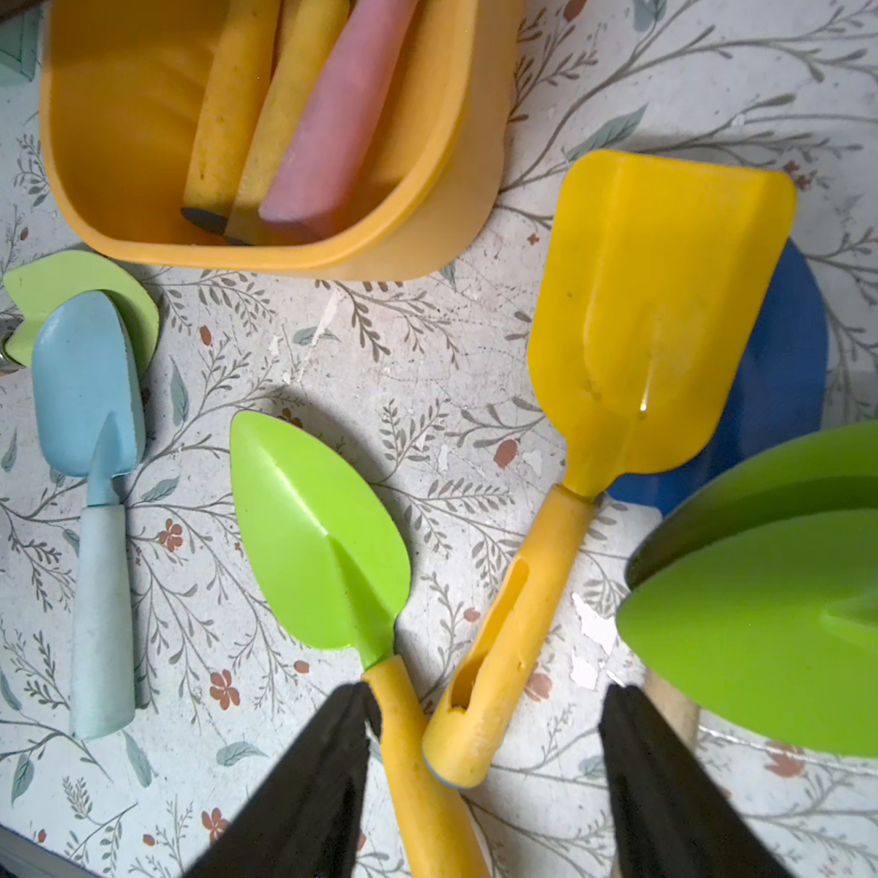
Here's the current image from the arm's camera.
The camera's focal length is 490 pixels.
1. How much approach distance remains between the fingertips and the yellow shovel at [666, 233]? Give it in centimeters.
~10 cm
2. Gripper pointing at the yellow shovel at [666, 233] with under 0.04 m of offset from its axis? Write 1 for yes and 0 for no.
0
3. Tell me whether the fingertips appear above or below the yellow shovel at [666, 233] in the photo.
below
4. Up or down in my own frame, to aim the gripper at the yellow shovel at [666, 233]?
up
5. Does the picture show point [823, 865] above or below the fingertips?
below
